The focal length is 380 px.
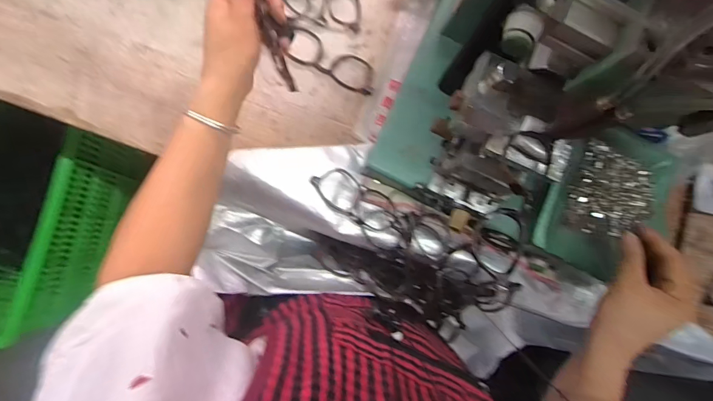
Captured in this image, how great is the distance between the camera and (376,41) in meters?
0.592

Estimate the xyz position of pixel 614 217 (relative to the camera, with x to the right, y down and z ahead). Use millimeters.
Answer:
(301, 19, 444)

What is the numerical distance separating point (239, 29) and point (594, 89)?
324 mm

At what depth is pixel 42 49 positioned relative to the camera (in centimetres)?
51.9

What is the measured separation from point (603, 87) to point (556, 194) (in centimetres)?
28.5

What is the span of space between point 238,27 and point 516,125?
28.9 cm

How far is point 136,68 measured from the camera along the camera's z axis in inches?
20.84

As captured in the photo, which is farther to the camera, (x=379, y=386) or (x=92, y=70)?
(x=92, y=70)

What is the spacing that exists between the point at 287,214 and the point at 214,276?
4.99 inches

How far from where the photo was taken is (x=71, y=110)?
50.9 cm

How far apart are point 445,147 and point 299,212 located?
0.209 metres

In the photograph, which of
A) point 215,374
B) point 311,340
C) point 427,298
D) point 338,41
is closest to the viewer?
point 215,374

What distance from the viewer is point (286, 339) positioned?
29.3cm

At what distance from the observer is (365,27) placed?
59.6 cm

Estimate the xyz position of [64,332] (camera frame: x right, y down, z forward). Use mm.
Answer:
(-226, 102, 296)

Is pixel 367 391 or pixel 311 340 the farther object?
pixel 311 340

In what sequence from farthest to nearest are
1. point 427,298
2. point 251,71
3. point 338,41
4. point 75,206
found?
point 75,206
point 338,41
point 427,298
point 251,71

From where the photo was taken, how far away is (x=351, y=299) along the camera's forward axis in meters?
0.486

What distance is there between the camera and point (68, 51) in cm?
52.3

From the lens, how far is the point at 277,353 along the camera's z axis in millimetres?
266

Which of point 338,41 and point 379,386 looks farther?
point 338,41

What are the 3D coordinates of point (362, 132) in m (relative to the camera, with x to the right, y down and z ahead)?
(0.009, -0.099, 0.554)

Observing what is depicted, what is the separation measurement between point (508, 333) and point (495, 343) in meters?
0.043
